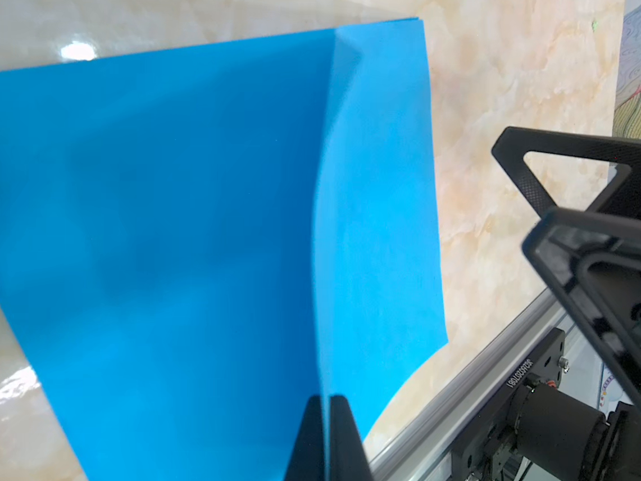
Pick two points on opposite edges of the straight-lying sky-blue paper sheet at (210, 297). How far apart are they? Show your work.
Actual span ~ 20.5 cm
Endpoints: (10, 324), (439, 267)
Span in the image = sqrt((439 - 10)**2 + (324 - 267)**2) = 433 px
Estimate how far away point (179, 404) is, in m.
0.140
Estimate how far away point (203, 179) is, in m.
0.134
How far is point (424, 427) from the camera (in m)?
0.265
